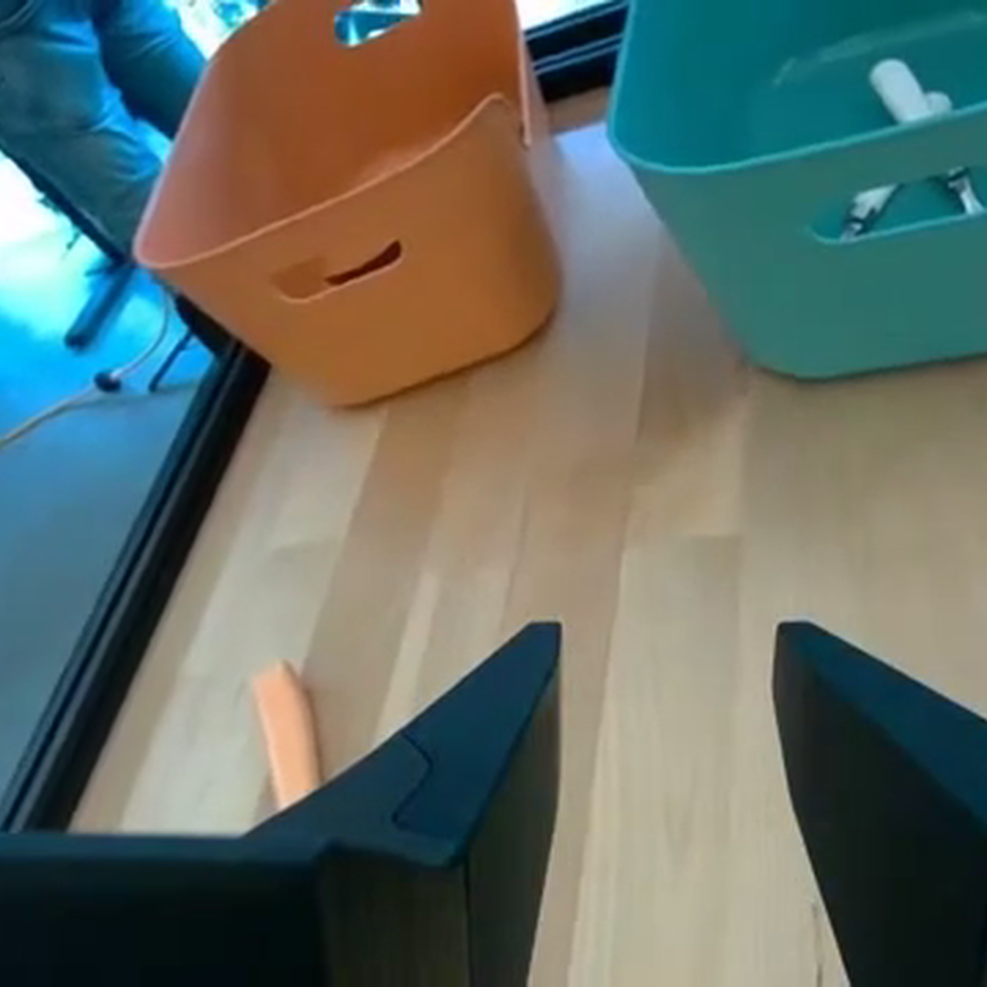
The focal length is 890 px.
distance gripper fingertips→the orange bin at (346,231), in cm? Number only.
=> 31.7
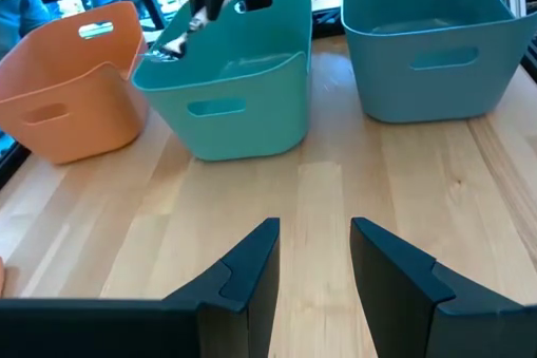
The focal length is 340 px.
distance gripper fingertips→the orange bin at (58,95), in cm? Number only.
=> 41.9
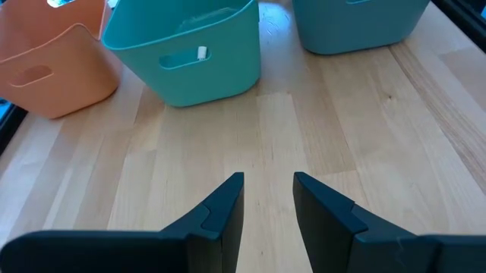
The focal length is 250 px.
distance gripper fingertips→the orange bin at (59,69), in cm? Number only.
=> 38.3
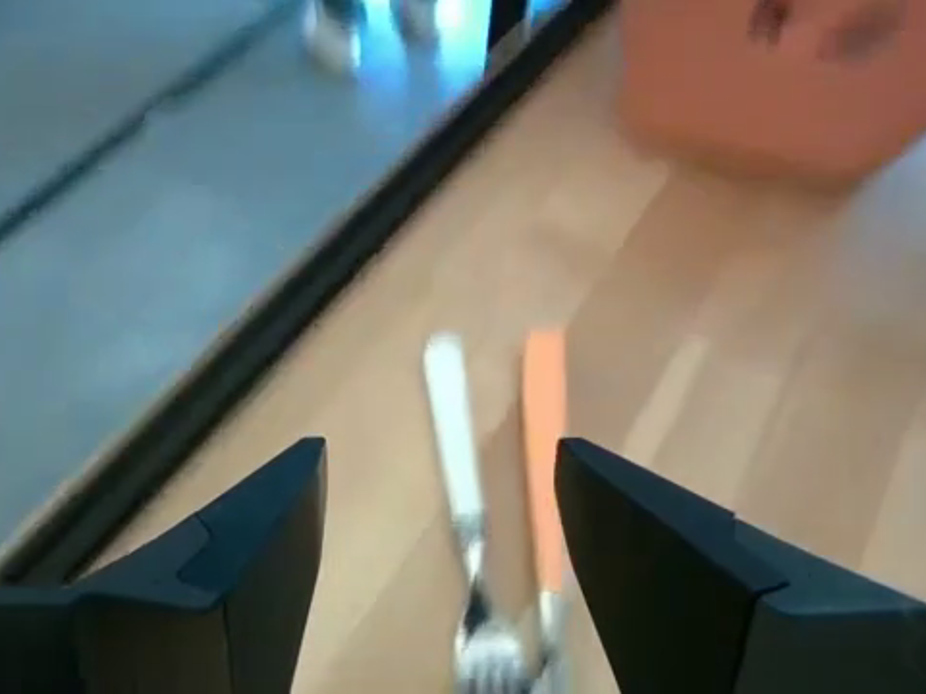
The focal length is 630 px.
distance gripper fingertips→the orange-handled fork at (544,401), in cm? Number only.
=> 17.9
